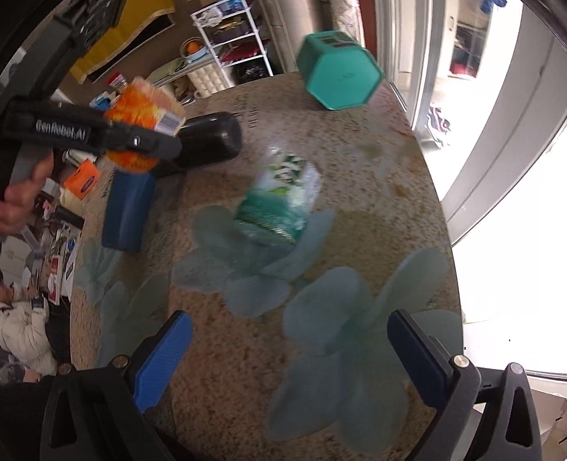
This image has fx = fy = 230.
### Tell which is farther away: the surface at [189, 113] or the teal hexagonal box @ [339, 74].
the surface at [189, 113]

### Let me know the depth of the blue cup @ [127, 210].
roughly 268 mm

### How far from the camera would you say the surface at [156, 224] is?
roughly 306 mm

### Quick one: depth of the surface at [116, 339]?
roughly 257 mm

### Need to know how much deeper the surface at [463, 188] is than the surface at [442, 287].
roughly 384 mm

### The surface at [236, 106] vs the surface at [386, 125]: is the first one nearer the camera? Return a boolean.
false

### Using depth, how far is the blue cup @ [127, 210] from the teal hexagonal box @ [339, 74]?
roughly 333 mm

